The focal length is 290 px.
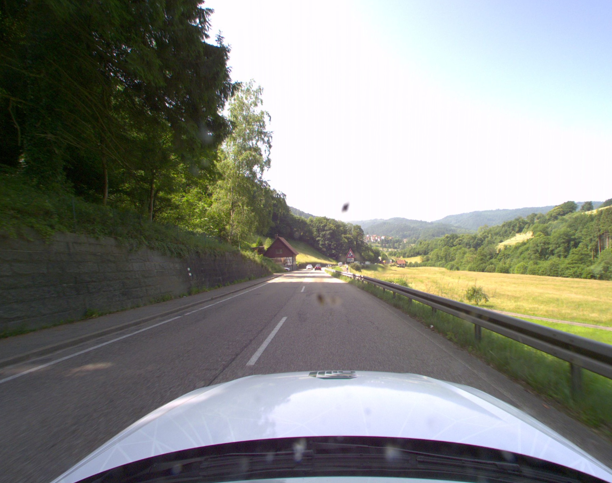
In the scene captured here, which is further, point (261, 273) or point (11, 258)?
point (261, 273)

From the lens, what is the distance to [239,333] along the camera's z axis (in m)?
6.40

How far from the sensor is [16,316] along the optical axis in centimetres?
657

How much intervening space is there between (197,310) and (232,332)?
13.7ft

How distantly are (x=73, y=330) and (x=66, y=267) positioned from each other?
226 centimetres

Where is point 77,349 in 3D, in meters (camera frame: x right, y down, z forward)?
(-4.24, 2.01, 5.56)

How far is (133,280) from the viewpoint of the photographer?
10.6 m

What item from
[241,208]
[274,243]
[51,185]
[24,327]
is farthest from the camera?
[274,243]

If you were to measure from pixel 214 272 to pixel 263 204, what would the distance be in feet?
55.0

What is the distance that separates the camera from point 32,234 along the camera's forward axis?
296 inches

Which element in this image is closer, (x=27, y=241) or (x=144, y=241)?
(x=27, y=241)

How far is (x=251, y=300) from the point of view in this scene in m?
12.5

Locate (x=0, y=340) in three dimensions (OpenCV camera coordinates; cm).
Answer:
(-598, 194, 600)

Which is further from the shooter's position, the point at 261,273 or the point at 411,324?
the point at 261,273

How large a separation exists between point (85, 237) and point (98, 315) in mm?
2378

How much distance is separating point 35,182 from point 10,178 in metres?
1.01

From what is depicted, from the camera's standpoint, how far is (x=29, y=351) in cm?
525

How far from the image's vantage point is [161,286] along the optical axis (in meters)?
12.2

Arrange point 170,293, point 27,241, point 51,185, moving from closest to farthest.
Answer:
point 27,241 → point 51,185 → point 170,293

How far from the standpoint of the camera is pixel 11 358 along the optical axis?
4862mm

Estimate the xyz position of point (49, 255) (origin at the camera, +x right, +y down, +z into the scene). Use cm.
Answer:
(-643, 38, 776)

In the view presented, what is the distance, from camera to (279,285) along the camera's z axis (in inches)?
836

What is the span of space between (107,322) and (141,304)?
9.85 ft
